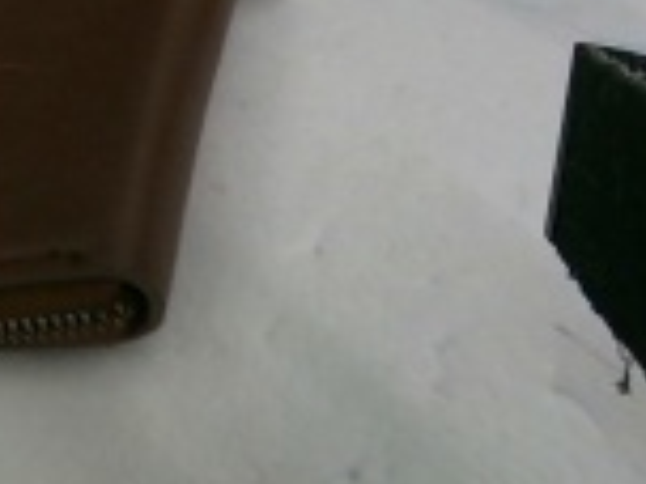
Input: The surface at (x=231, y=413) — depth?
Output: 0.153 m
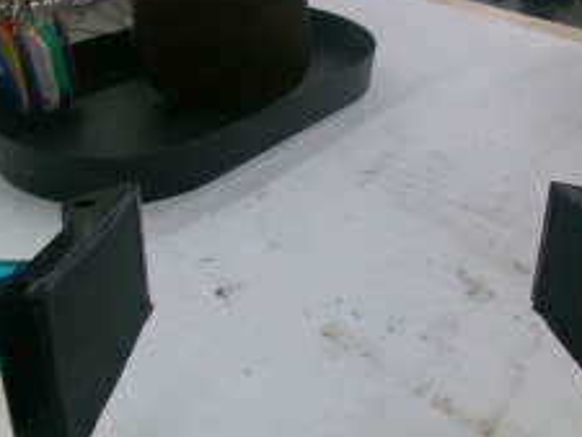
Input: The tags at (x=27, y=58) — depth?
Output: 0.315 m
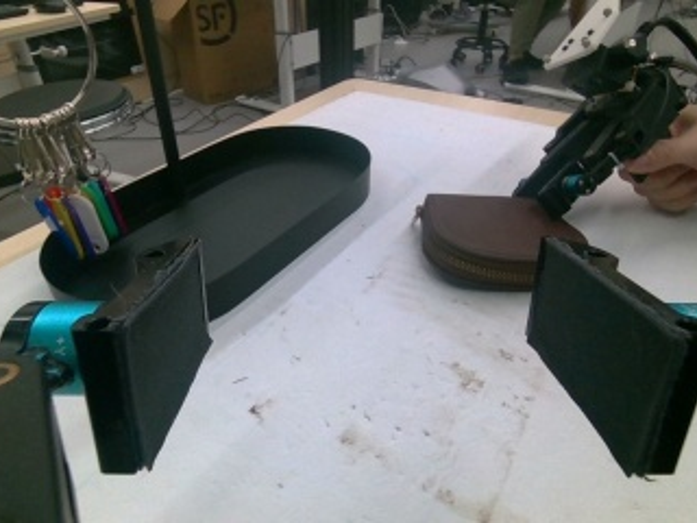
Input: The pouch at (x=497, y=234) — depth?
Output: 0.328 m
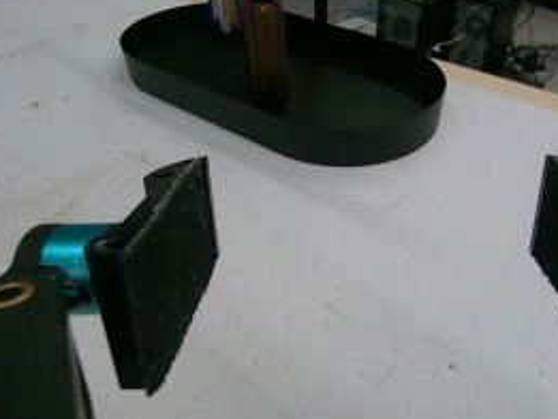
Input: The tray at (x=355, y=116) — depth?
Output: 0.355 m
